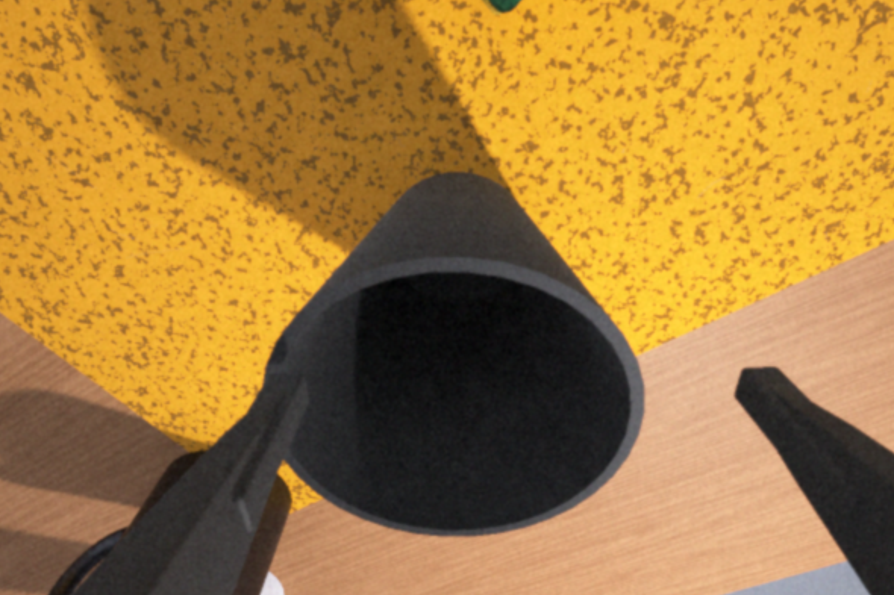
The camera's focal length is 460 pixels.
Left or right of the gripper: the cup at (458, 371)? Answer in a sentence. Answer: To center on the cup at (458, 371), the arm must translate left.
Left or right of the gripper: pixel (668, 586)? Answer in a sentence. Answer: To center on pixel (668, 586), the arm must translate right.
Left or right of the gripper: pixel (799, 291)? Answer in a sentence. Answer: To center on pixel (799, 291), the arm must translate right.
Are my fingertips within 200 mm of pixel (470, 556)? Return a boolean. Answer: False
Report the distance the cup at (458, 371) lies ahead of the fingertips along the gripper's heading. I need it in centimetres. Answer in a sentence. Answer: The axial distance from the jaws to the cup at (458, 371) is 6.3 cm.
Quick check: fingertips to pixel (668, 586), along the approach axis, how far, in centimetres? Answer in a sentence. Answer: Along the tool axis, pixel (668, 586) sits beyond the tool tip by 12.2 cm.
